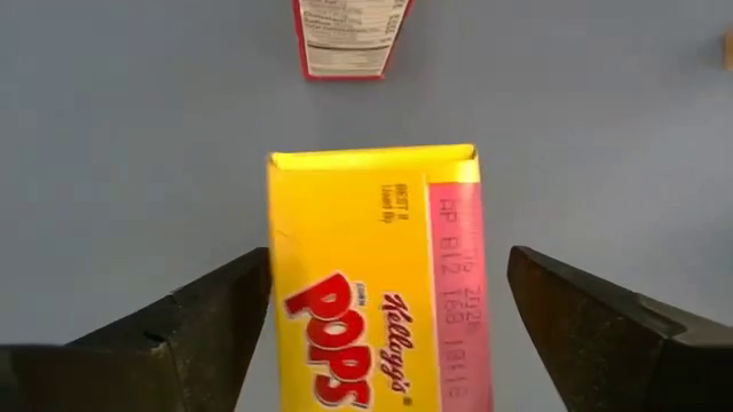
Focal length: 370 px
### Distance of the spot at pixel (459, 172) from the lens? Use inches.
2.8 inches.

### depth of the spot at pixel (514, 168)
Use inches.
7.9 inches.

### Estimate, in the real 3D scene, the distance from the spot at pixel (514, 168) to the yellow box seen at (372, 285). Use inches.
6.1 inches.

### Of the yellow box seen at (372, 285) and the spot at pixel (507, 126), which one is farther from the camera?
The spot at pixel (507, 126).

